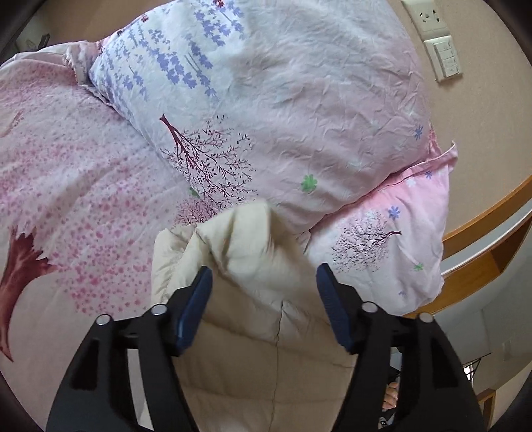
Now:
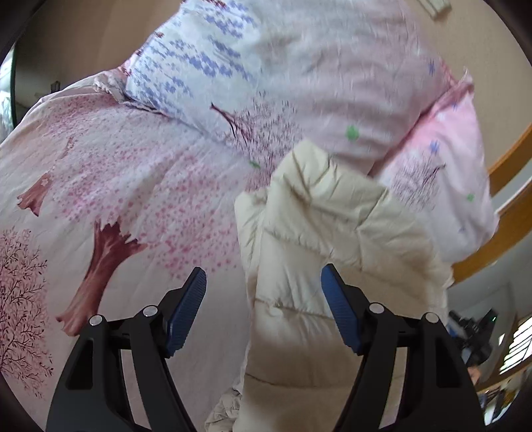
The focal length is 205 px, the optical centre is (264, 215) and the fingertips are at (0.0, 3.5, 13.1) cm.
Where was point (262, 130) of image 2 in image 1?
[208, 159]
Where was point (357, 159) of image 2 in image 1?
[306, 211]
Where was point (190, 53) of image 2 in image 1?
[162, 49]
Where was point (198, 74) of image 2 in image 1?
[160, 76]
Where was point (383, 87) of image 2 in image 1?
[360, 142]
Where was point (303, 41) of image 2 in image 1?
[289, 69]
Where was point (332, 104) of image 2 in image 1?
[295, 148]
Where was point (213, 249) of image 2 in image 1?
[124, 286]
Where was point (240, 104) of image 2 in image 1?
[192, 123]
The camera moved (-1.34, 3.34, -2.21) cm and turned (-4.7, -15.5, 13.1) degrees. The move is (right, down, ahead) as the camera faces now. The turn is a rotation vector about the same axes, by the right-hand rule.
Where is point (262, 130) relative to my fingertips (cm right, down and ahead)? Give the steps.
Same point in image 1: (208, 159)
Lens distortion: too large to triangulate
Depth ≈ 21.9 cm
Right of the camera ≈ -0.3 cm
Down from the camera ≈ -9.7 cm
Offset = (right, down, depth) − fingertips = (-0.3, -9.7, 21.9) − (0.0, 3.5, 13.1) = (-0.3, -13.2, 8.8) cm
Is that point where the fingertips would close? no
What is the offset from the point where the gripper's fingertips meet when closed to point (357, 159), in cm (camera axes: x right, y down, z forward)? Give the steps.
Same point in image 1: (306, 211)
Lens distortion: too large to triangulate
Depth ≈ 26.0 cm
Right of the camera ≈ 13.1 cm
Down from the camera ≈ -8.0 cm
Offset = (right, down, depth) − fingertips = (13.1, -8.0, 26.0) − (0.0, 3.5, 13.1) = (13.1, -11.5, 12.9) cm
Is that point where the fingertips would close? no
